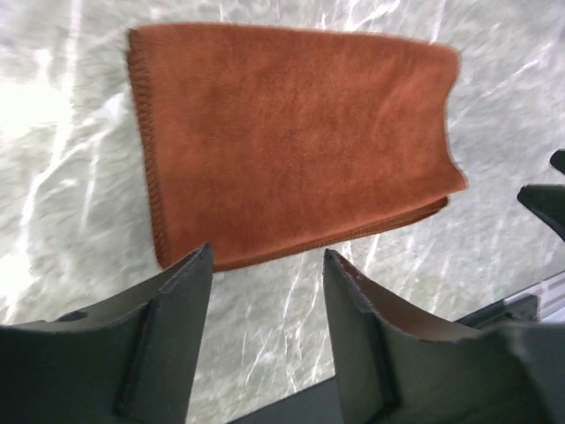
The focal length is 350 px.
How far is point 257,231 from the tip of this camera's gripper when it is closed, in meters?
0.127

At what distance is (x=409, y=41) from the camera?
1.043ft

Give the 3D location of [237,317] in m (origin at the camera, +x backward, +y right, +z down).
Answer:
(-0.285, -0.037, 0.085)

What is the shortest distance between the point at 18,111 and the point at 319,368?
1.038 feet

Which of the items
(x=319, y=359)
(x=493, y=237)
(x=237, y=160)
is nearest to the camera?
(x=237, y=160)

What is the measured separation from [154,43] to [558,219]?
0.275 m

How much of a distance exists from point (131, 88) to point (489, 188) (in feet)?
1.391

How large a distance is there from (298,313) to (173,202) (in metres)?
0.154

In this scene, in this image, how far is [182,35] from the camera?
224mm

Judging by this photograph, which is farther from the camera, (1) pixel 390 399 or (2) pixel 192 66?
(2) pixel 192 66

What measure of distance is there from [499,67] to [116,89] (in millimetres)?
425

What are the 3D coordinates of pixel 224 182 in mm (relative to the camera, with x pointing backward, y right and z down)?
(-256, -42, -24)

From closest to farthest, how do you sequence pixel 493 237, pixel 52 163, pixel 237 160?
pixel 52 163, pixel 237 160, pixel 493 237

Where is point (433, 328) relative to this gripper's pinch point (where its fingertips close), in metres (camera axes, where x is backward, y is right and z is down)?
(0.081, 0.036, 0.005)

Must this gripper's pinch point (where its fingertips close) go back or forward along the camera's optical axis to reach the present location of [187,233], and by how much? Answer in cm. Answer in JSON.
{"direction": "forward", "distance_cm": 9.9}

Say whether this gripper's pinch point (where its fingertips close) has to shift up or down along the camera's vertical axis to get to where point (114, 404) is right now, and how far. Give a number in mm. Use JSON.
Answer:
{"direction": "down", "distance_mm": 20}

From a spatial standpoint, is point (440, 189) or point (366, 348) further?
point (440, 189)

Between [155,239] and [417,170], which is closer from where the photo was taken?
[155,239]

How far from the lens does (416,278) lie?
0.391m

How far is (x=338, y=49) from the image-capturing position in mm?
287

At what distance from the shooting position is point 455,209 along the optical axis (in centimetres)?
40.8

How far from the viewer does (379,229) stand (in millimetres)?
344

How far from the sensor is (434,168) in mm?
354

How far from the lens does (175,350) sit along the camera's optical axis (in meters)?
0.096

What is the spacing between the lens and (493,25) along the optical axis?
393 mm

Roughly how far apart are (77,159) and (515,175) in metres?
0.508

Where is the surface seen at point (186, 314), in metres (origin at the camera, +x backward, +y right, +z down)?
(-0.107, -0.029, 0.031)
